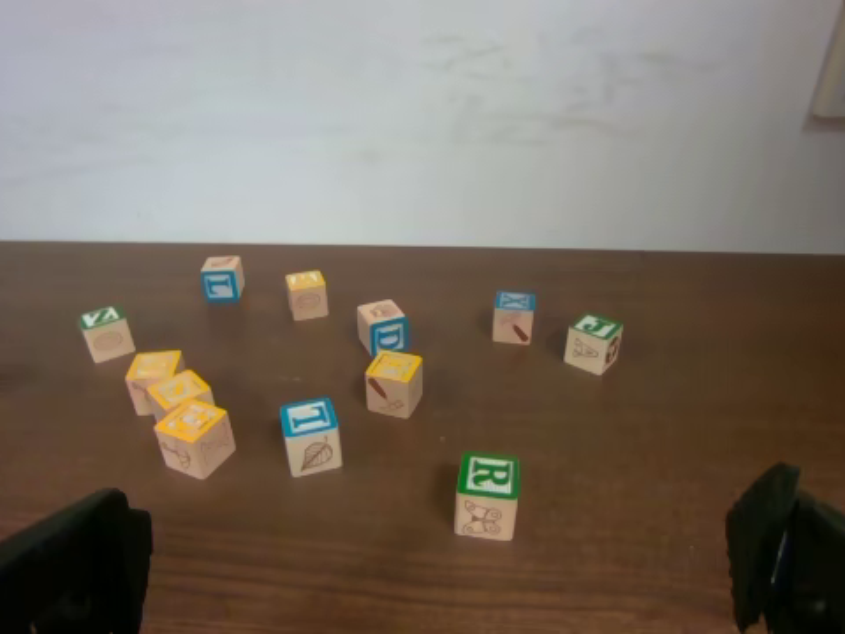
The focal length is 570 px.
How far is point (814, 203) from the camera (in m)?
0.597
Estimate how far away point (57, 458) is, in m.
0.355
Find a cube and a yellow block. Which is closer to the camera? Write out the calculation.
Cube: pixel (194, 430), depth ≈ 33.1 cm
Yellow block: pixel (393, 367), depth ≈ 38.3 cm
Compare the depths: 33.1 < 38.3
Closer: cube
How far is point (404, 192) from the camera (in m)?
0.618
